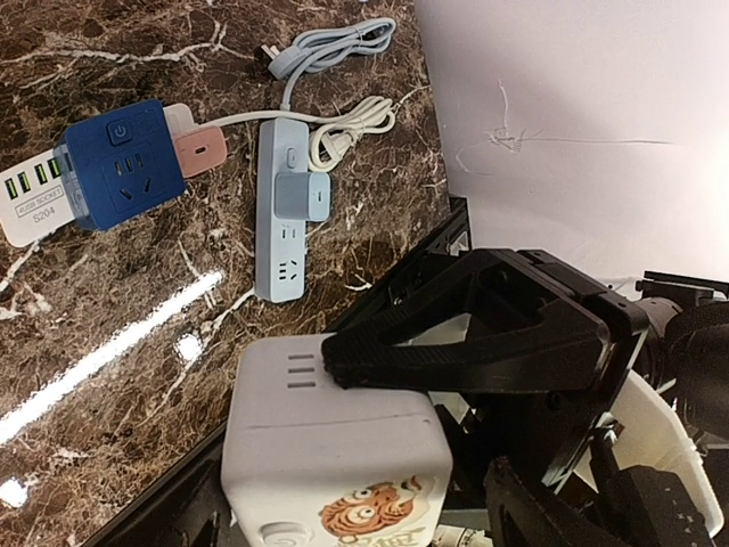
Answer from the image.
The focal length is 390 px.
[request] The blue cube socket would end up on which side, right or left, if the picture were turned through 180°?
[reply] right
[request] Which border of the image, right or left, is farther from the blue cube socket?
[reply] right
[request] Would telling the robot to swing its gripper leftward in the camera frame send it away from it or toward it, with respect to the white power strip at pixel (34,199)?
[reply] toward it
